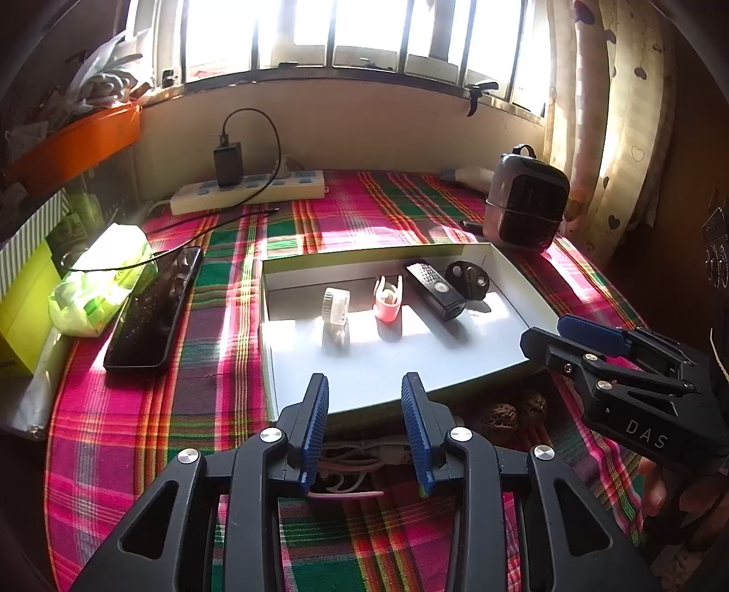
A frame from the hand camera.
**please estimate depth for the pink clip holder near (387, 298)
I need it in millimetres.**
238 mm, roughly.

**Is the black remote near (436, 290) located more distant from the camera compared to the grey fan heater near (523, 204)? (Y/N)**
N.

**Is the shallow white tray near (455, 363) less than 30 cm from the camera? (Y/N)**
Y.

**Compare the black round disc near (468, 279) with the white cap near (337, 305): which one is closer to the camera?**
It looks like the white cap is nearer.

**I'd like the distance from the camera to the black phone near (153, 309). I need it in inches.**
Approximately 8.2 in.

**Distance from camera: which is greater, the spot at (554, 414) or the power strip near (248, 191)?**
The more distant is the power strip near (248, 191).

